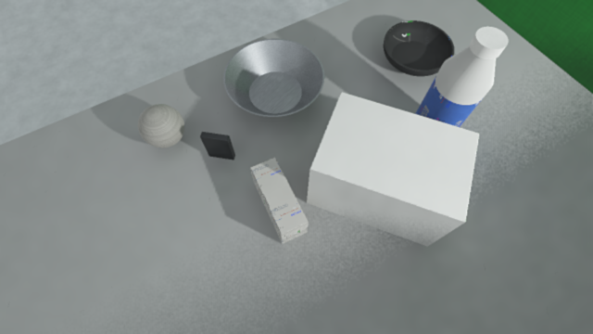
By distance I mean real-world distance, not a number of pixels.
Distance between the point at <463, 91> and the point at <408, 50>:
8 inches
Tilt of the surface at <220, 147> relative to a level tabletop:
90 deg
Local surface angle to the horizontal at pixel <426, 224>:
90 deg
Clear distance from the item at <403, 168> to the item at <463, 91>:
1 inch
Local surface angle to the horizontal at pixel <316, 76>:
51 deg
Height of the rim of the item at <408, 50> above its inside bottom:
1 inch
